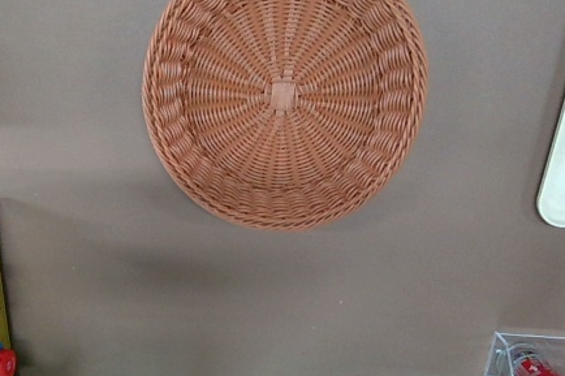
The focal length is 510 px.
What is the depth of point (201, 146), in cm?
58.7
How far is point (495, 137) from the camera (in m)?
0.58
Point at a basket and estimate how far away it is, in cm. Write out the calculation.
Location: (287, 68)
Endpoints: (161, 22), (409, 146)
Span in the image = sqrt((409 - 161)^2 + (146 - 22)^2) = 277 px
Actual span: about 28.8 cm
Depth = focal length * actual span / span in the image = 510 * 28.8 / 277 = 53.0 cm
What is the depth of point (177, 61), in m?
0.55
